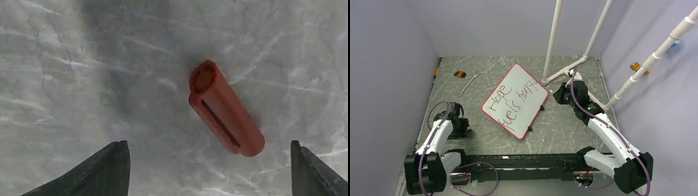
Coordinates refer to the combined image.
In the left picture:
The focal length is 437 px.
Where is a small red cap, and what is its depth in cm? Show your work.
Pixel: (227, 107)
Edge pixels: (206, 124), (240, 101)
Size in the image = √((240 - 206)² + (124 - 101)²) = 41 px
Physical size ≈ 1.4 cm
Depth = focal length × physical size / size in the image = 437 × 1.4 / 41 = 14.9 cm
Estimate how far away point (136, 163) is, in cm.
17.2
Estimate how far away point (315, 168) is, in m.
0.116
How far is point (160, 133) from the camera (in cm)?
16.3
